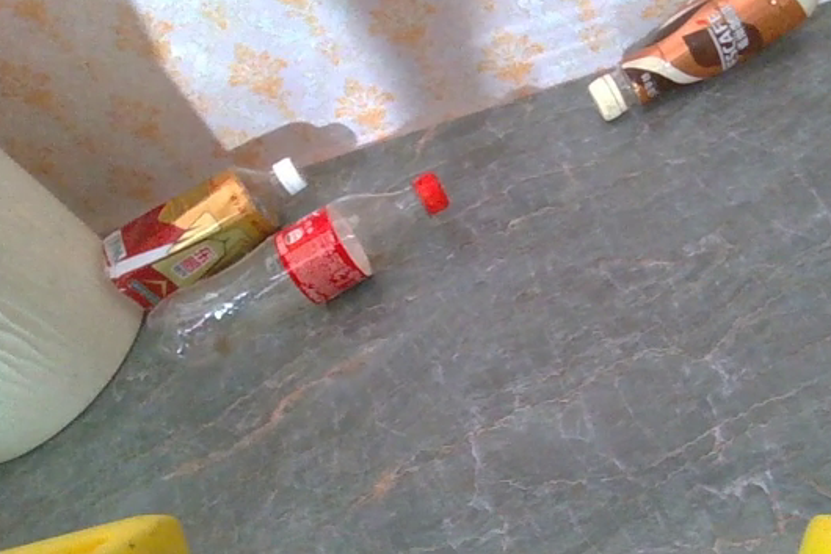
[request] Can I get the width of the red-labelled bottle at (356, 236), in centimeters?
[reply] 6.0 cm.
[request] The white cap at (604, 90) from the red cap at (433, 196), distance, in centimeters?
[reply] 15.4 cm.
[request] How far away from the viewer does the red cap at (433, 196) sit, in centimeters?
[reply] 45.2 cm.
